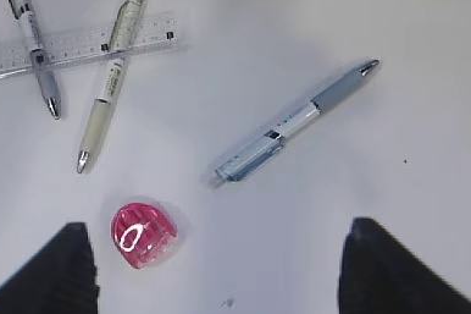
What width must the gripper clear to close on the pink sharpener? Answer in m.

Approx. 0.038 m

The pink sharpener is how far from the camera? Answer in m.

Approx. 0.402 m

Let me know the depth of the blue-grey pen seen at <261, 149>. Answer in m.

Approx. 0.413 m

